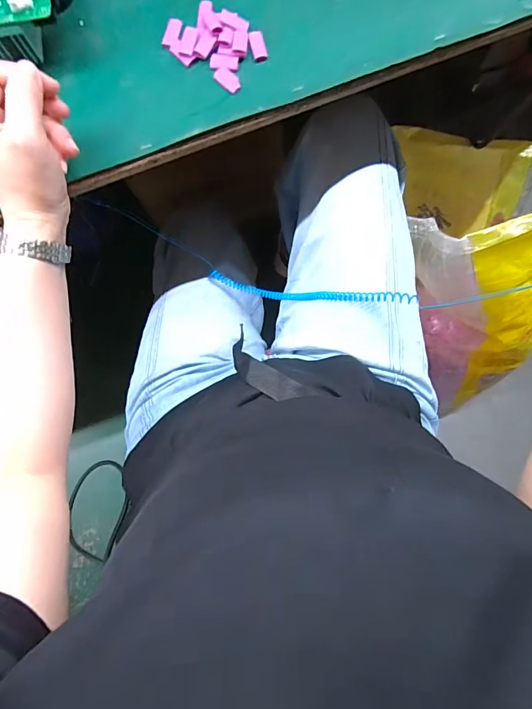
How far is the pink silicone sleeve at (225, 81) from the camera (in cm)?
34.0
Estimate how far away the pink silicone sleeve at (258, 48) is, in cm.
34.2
